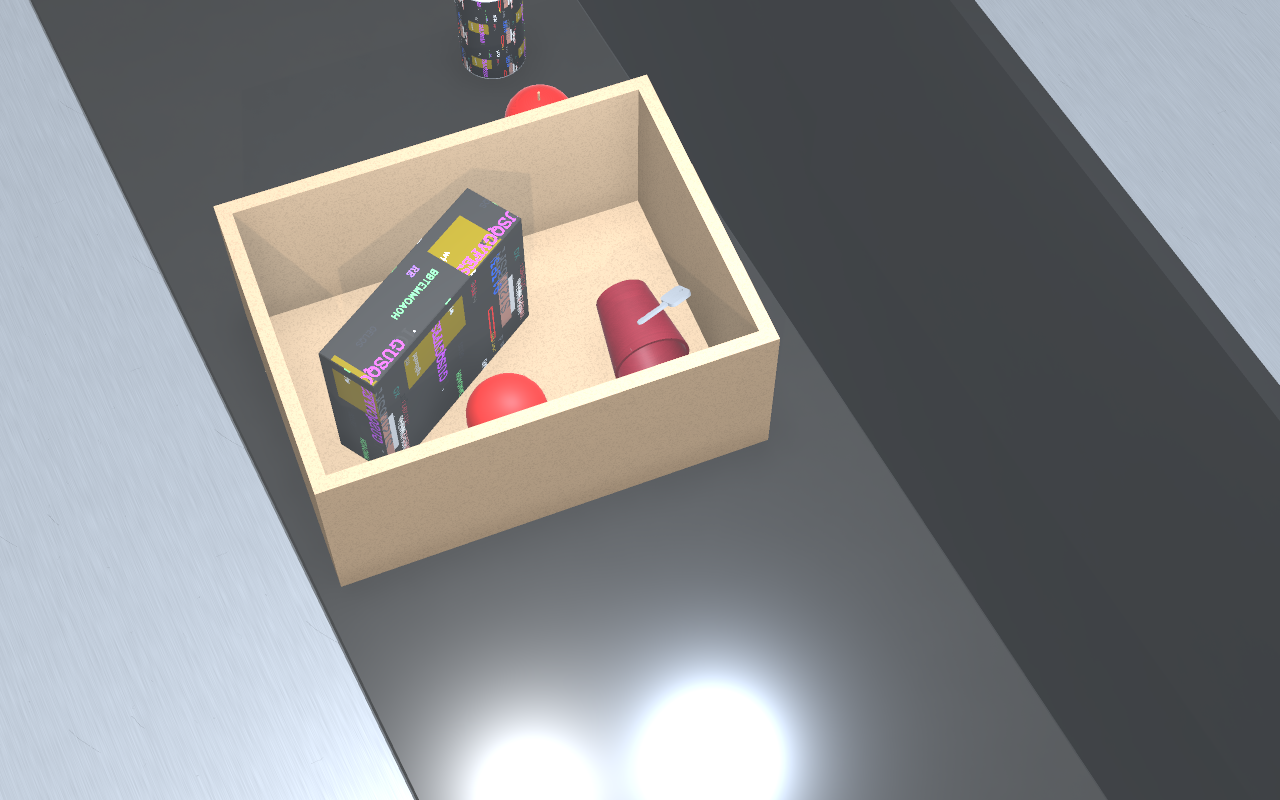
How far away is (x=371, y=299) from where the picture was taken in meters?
1.702

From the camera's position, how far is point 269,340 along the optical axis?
166.7 centimetres

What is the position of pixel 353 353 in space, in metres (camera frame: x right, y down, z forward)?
(-0.237, -0.039, 1.675)

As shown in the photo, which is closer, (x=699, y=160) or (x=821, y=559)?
(x=821, y=559)

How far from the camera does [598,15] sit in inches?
110.63

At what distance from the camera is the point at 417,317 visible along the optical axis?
1.693m

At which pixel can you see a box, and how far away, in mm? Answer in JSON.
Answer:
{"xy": [427, 329], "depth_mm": 1694}

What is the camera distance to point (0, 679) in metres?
2.383

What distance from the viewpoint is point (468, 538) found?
175.6 cm

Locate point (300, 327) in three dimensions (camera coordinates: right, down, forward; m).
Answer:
(-0.314, -0.067, 1.872)

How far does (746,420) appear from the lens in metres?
1.769

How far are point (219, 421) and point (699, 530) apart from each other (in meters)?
0.988

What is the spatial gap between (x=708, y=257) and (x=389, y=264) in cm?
31.7

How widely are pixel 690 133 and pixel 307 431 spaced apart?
3.762ft

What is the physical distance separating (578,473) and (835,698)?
0.289m

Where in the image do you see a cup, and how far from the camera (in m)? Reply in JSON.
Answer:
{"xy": [633, 337], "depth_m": 1.788}

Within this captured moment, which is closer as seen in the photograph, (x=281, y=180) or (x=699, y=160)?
(x=281, y=180)

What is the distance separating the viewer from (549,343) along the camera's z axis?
6.115 feet

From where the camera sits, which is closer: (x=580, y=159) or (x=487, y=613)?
(x=487, y=613)
